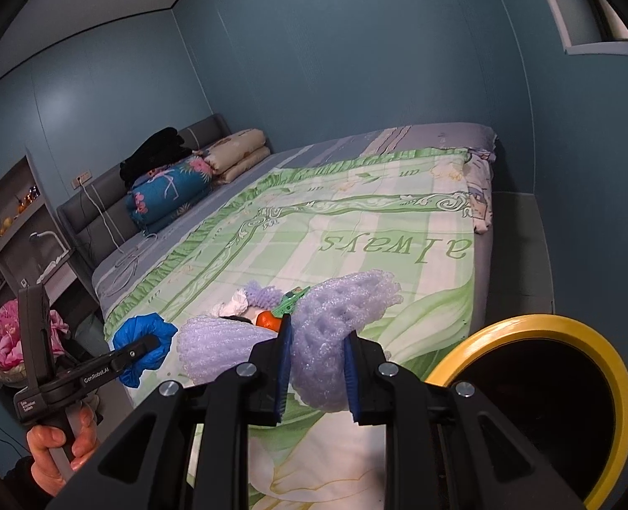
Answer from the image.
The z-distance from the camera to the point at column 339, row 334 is one hundred five millimetres.
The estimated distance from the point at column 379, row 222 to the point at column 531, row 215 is one thousand one hundred fifty-one millimetres.
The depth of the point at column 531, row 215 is one thousand thirty-one millimetres.
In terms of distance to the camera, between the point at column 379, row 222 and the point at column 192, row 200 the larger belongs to the point at column 192, row 200.
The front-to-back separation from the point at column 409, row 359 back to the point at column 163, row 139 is one thousand one hundred fifty-nine millimetres.
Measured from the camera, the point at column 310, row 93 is one thousand six hundred fifty-one millimetres away.
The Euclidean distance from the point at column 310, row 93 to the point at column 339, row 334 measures one thousand nine hundred eighty-five millimetres.
